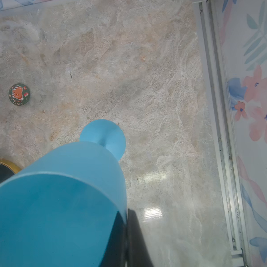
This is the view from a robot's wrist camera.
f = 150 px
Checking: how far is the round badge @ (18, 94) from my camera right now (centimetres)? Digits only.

35.5

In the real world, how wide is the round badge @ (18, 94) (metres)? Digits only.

0.051

